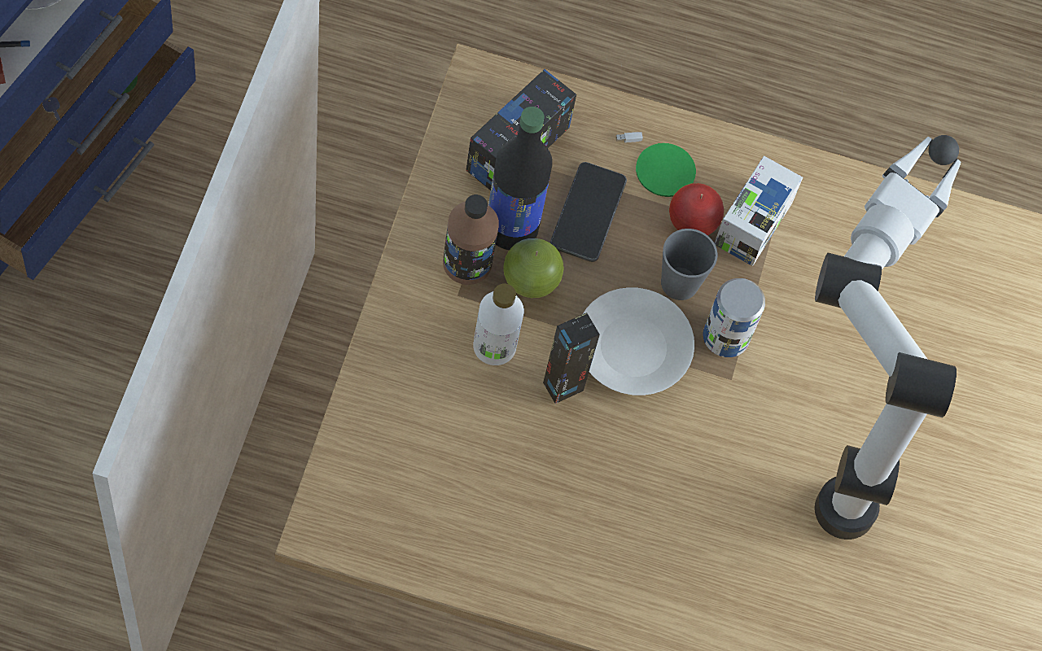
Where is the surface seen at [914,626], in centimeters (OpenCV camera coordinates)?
(52.1, 39.8, 291.7)

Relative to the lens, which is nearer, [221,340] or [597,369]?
[597,369]

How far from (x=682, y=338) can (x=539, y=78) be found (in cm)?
42.4

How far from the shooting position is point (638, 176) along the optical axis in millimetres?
3172

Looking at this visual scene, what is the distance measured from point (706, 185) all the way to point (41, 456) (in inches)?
52.77

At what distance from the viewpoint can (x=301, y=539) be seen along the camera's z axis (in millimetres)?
2890

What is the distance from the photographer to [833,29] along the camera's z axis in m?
4.313

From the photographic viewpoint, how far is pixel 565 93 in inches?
122.65

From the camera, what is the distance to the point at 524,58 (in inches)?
166.04

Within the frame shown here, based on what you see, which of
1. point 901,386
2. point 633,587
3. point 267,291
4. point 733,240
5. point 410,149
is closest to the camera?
point 901,386

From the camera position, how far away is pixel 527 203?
2983 mm

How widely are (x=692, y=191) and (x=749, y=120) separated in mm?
1145

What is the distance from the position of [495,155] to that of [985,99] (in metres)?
1.545

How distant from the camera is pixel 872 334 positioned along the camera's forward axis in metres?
2.668

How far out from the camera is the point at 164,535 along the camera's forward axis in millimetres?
3311

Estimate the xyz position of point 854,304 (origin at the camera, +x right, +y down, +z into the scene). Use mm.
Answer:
(408, -25, 2702)

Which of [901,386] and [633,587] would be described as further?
[633,587]
